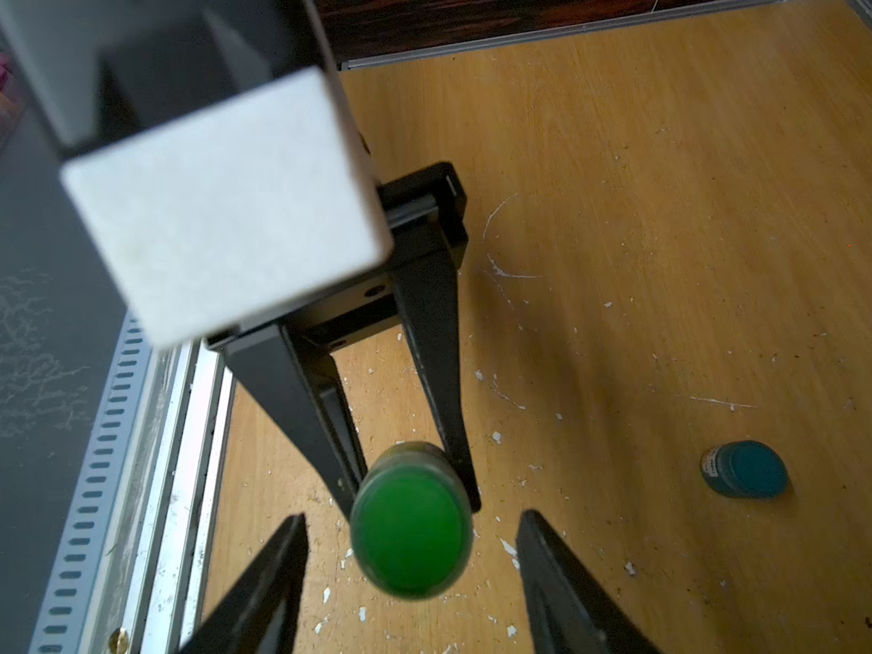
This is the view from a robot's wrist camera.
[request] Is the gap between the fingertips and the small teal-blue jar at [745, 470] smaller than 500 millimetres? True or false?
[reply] true
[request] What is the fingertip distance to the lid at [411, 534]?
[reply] 0.3 centimetres
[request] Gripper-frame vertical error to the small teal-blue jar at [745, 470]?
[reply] 9.7 centimetres down
